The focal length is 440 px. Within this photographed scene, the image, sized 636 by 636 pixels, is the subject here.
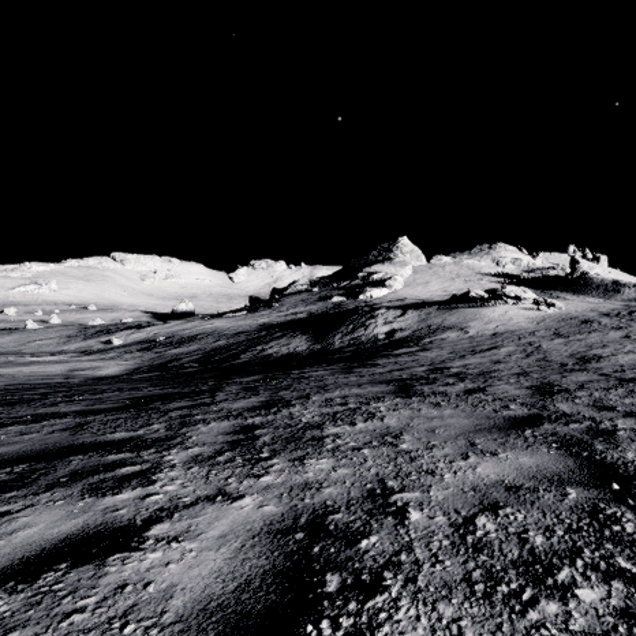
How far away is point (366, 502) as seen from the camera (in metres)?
2.48

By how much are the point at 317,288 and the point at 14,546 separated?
212 ft

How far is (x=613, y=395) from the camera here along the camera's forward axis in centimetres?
578

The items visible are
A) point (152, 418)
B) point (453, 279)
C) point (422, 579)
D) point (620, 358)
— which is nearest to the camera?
point (422, 579)

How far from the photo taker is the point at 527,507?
232 centimetres

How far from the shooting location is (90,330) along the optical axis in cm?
4554

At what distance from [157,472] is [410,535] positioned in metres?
1.85

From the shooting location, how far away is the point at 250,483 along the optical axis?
285 centimetres

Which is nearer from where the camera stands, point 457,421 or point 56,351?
point 457,421

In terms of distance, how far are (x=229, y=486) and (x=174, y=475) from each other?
0.48 meters

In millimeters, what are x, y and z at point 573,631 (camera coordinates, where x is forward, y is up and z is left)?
(1384, -1017, -835)

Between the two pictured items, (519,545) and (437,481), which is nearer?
(519,545)

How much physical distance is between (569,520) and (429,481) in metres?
0.84

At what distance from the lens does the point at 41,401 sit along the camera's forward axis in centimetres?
759

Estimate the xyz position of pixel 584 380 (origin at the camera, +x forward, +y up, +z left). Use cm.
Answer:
(740, -112, -477)

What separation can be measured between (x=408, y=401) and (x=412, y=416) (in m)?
1.05

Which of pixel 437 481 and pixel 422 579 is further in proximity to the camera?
pixel 437 481

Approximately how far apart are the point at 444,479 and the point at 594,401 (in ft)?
12.3

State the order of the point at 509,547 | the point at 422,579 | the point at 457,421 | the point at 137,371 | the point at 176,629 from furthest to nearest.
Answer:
the point at 137,371
the point at 457,421
the point at 509,547
the point at 422,579
the point at 176,629

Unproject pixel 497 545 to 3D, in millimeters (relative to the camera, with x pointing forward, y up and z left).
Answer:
(1946, -1028, -819)

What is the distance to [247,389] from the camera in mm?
8084

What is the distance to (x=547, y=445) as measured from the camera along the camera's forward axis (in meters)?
3.46

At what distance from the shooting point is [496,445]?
11.5 feet
